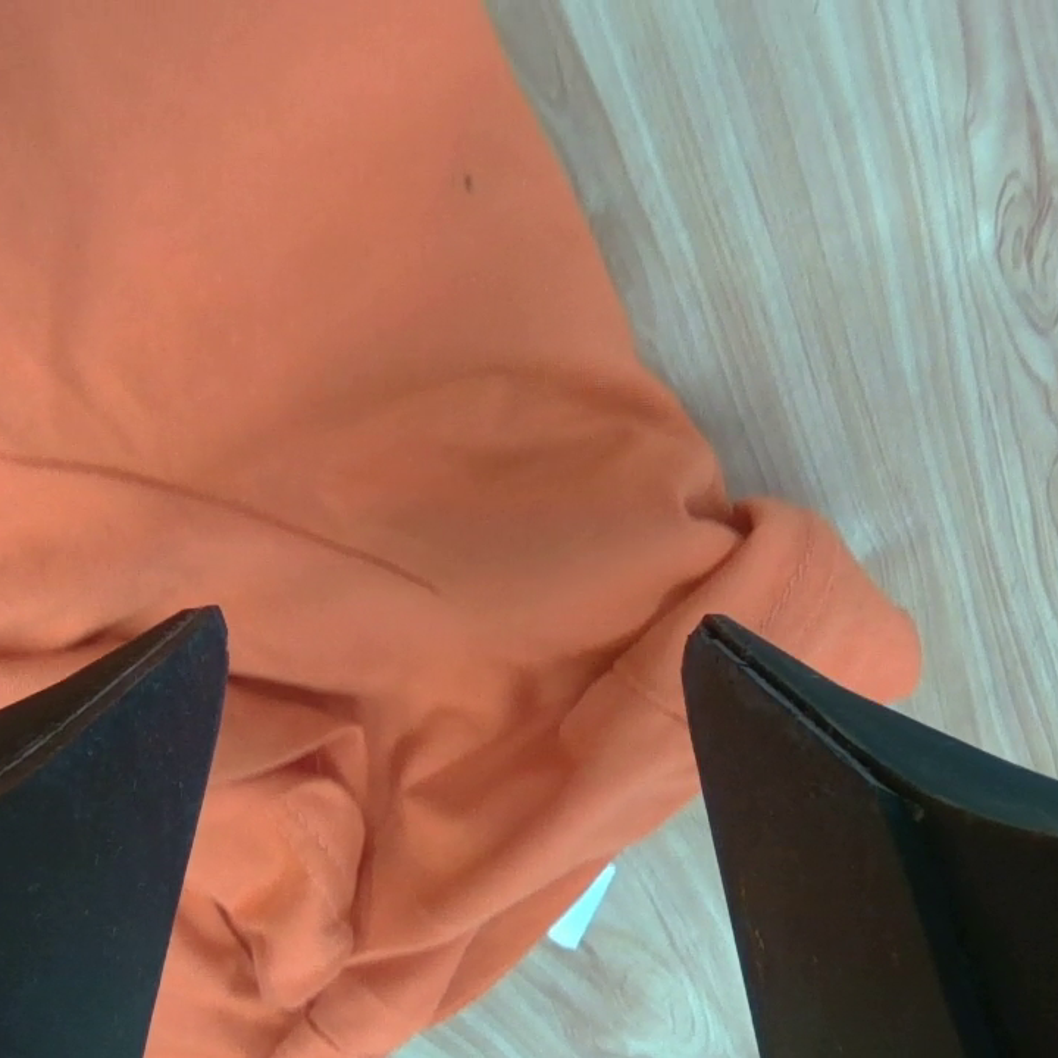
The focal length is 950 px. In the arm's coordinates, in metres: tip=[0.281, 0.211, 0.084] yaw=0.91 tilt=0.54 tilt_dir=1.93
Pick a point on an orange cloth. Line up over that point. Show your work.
Orange cloth: pixel (77, 318)
Going straight down, the gripper lands at: (366, 493)
Error right in the image ≈ -0.053 m
Error up in the image ≈ 0.040 m
Image right, in the arm's axes = (cos(yaw), sin(yaw)) = (cos(0.91), sin(0.91)) = (0.614, 0.790)
Image up, in the arm's axes = (-sin(yaw), cos(yaw)) = (-0.790, 0.614)
Move = error right · image right + error up · image up = -0.053 · (0.614, 0.790) + 0.040 · (-0.790, 0.614) = (-0.064, -0.017) m
Target = tip + move = (0.281, 0.211) + (-0.064, -0.017) = (0.217, 0.194) m
Distance to move = √((-0.064)² + (-0.017)²) = 0.066 m
Lined up before moving (within 0.02 m)? 0.066 ≥ 0.02, so no
